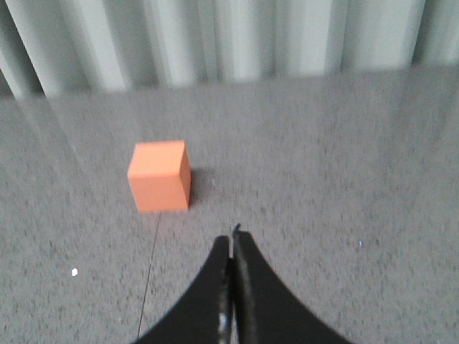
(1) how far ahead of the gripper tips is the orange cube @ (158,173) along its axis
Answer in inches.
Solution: roughly 10.4 in
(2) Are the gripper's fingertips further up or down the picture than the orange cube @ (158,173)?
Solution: down
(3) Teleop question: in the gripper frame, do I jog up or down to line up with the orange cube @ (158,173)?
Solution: down
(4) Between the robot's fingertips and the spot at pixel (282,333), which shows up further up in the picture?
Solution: the robot's fingertips
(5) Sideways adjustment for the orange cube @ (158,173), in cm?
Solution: left by 8.1 cm
